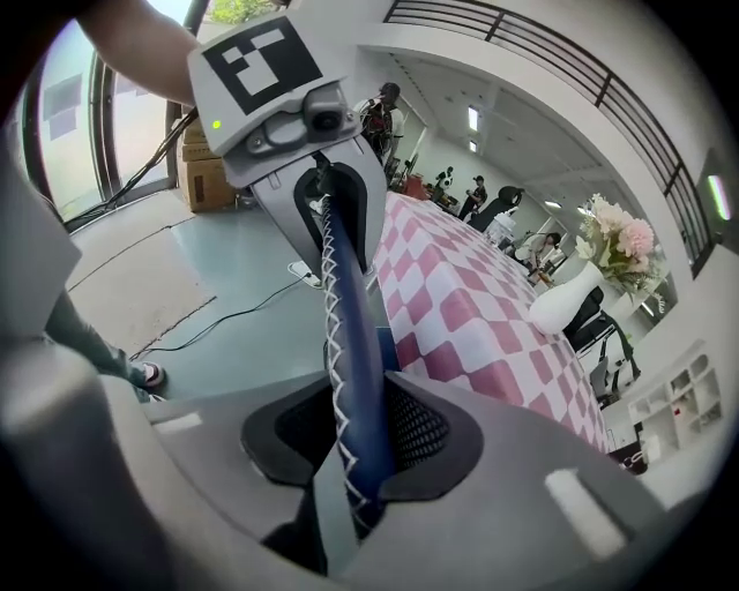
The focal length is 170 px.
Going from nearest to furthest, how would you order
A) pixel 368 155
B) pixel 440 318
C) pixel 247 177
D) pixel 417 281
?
pixel 247 177
pixel 368 155
pixel 440 318
pixel 417 281

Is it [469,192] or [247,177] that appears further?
[469,192]

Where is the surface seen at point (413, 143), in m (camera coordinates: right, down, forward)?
(1.434, -4.518, 4.390)

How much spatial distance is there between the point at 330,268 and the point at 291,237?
48 mm

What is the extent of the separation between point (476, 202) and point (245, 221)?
527.3cm

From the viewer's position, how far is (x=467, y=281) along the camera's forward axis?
32.4cm

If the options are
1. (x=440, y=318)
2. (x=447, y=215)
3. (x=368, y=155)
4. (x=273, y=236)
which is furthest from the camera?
(x=273, y=236)

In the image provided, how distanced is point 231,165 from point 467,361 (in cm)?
35.6

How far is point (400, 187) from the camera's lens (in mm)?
4326

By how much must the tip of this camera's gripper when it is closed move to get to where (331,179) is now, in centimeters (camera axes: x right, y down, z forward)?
(-2.9, -16.3, 5.0)

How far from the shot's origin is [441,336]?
0.301m

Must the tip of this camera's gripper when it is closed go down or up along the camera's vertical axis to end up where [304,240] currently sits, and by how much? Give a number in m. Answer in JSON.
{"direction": "up", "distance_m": 0.089}

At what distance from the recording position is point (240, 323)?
0.779 meters

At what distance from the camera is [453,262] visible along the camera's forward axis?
14.14 inches

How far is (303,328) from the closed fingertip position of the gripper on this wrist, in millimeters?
895

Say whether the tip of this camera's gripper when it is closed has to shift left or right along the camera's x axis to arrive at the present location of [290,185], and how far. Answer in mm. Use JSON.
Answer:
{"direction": "left", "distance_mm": 49}

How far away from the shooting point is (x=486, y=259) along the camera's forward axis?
494mm

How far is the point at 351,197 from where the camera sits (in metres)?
0.144

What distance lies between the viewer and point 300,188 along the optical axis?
4.50 inches

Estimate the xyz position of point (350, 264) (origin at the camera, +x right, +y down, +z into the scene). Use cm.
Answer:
(-1.1, -1.5, 10.5)

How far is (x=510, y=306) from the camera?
336 mm

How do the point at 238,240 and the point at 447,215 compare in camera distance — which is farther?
the point at 238,240

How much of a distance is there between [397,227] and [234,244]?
127.1 centimetres

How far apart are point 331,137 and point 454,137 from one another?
21.384 feet

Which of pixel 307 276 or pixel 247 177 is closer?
pixel 247 177

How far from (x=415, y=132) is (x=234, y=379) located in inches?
260.42

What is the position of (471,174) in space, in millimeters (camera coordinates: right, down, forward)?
(3269, -3595, 4423)
